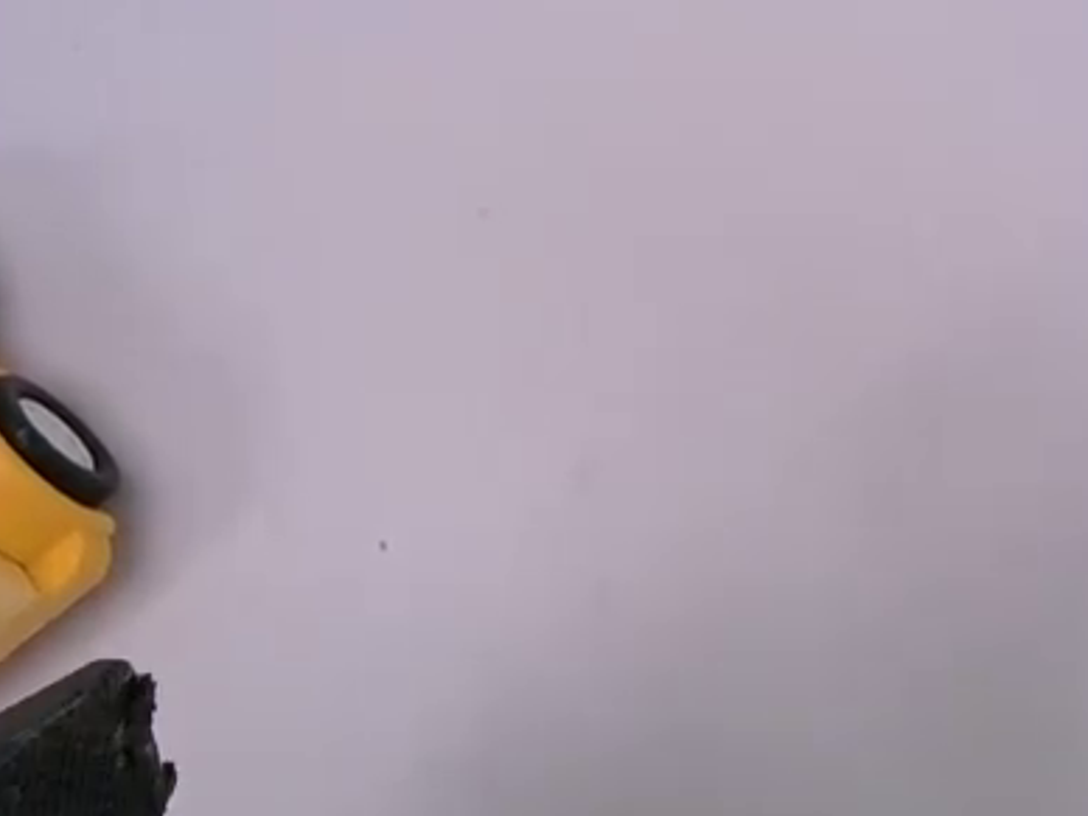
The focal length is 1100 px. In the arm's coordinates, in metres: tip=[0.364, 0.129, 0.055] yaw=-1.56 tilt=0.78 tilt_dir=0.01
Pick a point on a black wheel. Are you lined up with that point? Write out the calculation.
Black wheel: at (35, 422)
Going straight down, the gripper lands at: (691, 703)
Offset right in the image ~ -0.106 m
Offset up in the image ~ 0.044 m
Image right, in the arm's axes = (cos(yaw), sin(yaw)) = (cos(-1.56), sin(-1.56)) = (0.011, -1.000)
Image up, in the arm's axes = (-sin(yaw), cos(yaw)) = (1.000, 0.011)
Move = offset right * image right + offset up * image up = -0.106 * (0.011, -1.000) + 0.044 * (1.000, 0.011) = (0.043, 0.106) m
New position = tip + move = (0.364, 0.129) + (0.043, 0.106) = (0.407, 0.235) m
Distance to move = sqrt(0.043**2 + 0.106**2) = 0.114 m
Lined up (within 0.02 m)? 0.114 >= 0.02, so no
